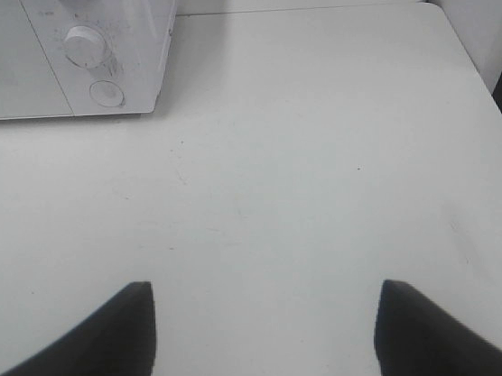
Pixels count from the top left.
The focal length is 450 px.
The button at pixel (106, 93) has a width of 0.036 m.
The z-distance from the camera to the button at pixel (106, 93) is 0.500 m.
